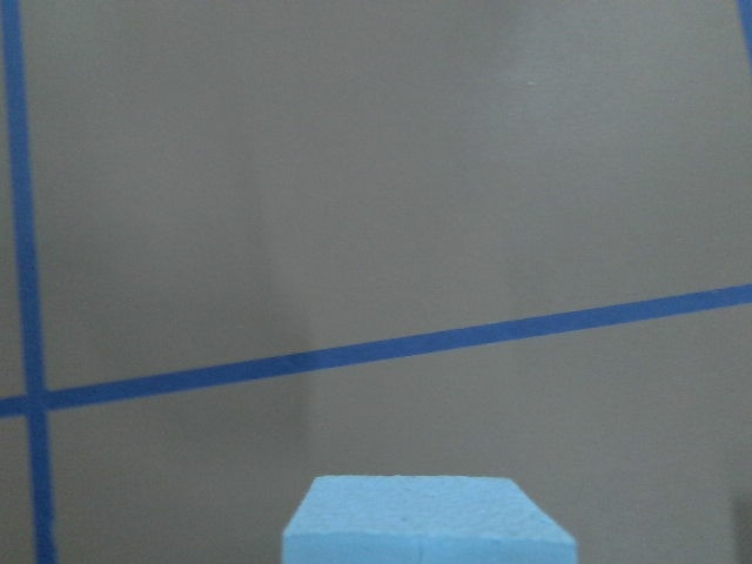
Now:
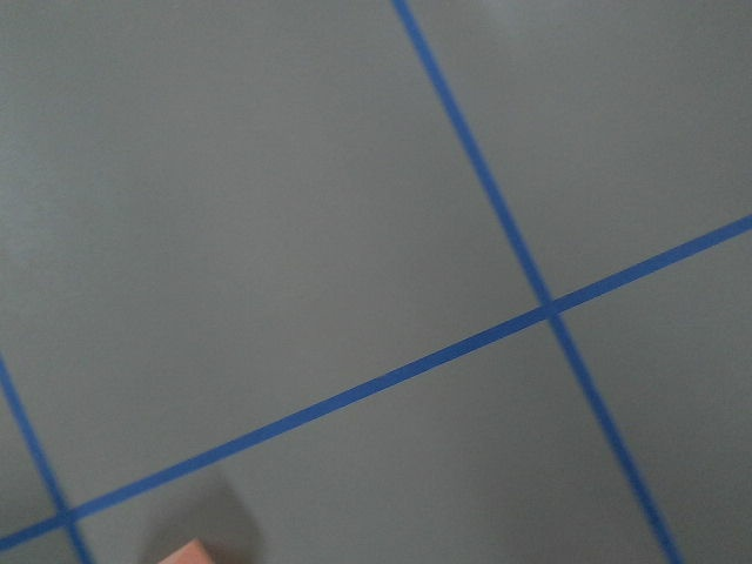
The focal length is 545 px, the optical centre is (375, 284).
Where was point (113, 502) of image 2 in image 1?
out of view
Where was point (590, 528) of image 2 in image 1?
out of view
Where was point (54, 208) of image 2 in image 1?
out of view
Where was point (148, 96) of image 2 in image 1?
out of view
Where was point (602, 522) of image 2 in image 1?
out of view
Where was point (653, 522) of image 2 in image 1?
out of view
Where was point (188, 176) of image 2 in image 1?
out of view
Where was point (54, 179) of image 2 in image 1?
out of view
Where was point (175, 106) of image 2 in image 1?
out of view
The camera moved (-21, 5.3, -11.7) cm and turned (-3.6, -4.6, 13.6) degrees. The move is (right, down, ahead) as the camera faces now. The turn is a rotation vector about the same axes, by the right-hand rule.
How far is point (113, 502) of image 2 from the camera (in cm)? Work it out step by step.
Match in image 1: out of view, so can't triangulate
Depth by eye ≈ 40.6 cm
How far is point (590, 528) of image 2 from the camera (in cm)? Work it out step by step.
Match in image 1: out of view, so can't triangulate
Depth by eye ≈ 39.0 cm
